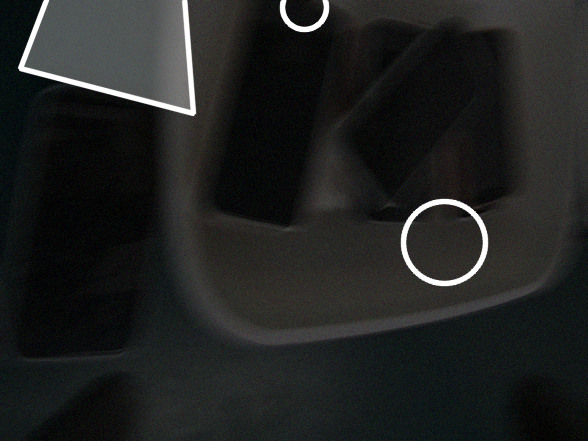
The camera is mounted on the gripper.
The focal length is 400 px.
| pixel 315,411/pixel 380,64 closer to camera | Pixel 380,64. |
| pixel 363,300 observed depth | 293 millimetres. |
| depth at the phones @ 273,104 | 256 millimetres. |
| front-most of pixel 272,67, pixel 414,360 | Pixel 272,67. |
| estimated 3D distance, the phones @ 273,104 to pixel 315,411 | 236 millimetres. |
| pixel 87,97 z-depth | 244 millimetres. |
